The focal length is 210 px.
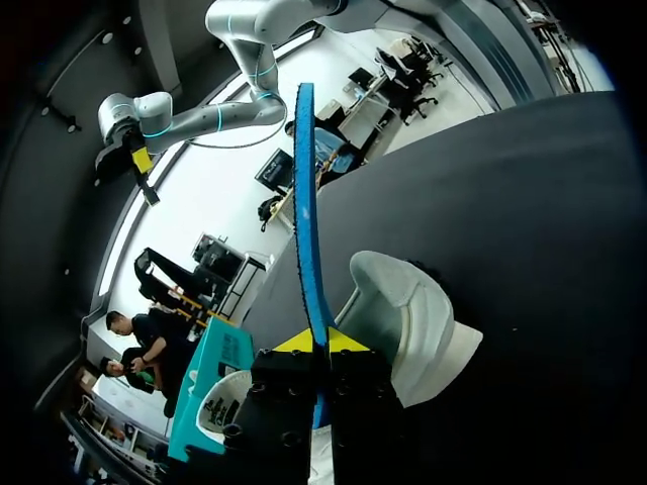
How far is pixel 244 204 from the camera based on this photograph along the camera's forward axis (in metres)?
2.88

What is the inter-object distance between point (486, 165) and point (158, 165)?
3181 mm

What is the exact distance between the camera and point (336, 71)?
123.78 inches

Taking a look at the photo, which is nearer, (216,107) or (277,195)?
(216,107)

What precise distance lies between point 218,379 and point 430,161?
580 mm

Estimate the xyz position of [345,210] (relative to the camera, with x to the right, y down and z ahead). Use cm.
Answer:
(6.1, -9.7, 55.7)

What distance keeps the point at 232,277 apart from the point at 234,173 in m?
1.49

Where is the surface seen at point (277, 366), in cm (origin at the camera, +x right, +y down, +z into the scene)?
(-1.8, 4.7, 7.4)

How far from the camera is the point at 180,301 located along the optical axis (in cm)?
203.9

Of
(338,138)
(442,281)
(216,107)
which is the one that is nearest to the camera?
(442,281)

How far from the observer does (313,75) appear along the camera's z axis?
3029 mm

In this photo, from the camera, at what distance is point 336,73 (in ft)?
10.33

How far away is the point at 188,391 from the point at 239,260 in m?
2.16

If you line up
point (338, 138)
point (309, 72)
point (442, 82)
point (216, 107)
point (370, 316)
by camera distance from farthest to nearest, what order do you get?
point (309, 72) → point (442, 82) → point (338, 138) → point (216, 107) → point (370, 316)

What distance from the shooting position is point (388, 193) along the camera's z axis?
1.335 feet

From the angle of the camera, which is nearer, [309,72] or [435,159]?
[435,159]

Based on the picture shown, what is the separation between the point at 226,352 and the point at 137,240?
3172 mm

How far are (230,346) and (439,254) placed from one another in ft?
1.71

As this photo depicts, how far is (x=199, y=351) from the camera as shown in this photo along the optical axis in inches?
22.25

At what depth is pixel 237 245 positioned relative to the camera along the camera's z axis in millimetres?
2875

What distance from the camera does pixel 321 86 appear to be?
310.2 centimetres

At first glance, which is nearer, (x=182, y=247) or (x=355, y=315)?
(x=355, y=315)

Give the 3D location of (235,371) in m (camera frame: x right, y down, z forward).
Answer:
(-0.191, 0.273, 0.385)
